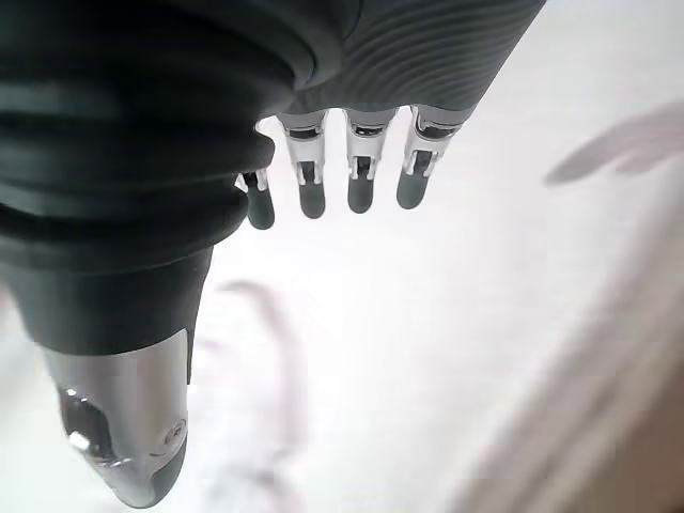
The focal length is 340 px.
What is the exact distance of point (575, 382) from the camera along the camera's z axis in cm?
24.0

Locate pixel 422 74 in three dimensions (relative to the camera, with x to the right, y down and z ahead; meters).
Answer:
(0.025, -0.050, 0.086)

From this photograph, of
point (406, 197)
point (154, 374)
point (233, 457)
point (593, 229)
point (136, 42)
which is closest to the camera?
point (136, 42)

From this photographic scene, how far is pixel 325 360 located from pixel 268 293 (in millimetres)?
123

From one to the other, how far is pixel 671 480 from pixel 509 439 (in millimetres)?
200

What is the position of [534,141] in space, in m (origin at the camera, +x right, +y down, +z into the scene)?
(0.178, -0.110, 0.286)

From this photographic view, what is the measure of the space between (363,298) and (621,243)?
0.658 ft

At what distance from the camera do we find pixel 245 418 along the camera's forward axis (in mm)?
364

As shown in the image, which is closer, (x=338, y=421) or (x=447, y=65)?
(x=447, y=65)

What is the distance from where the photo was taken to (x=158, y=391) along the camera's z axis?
0.227 ft

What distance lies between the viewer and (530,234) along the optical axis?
0.266 m

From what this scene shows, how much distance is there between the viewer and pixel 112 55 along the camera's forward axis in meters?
0.043

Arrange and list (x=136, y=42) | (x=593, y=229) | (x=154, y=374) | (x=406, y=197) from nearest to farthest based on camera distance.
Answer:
1. (x=136, y=42)
2. (x=154, y=374)
3. (x=406, y=197)
4. (x=593, y=229)

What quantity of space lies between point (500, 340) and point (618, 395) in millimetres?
108

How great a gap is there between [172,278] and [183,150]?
24mm

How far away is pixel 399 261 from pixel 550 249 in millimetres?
120

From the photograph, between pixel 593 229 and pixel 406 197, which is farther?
pixel 593 229

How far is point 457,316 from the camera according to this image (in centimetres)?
27.6

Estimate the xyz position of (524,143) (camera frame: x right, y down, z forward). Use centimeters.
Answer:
(17.2, -11.0, 29.0)

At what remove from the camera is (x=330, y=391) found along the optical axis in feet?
1.037

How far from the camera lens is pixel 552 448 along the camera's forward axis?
0.836 feet

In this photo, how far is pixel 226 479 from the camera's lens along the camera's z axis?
1.150 feet

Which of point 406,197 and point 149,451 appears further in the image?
point 406,197
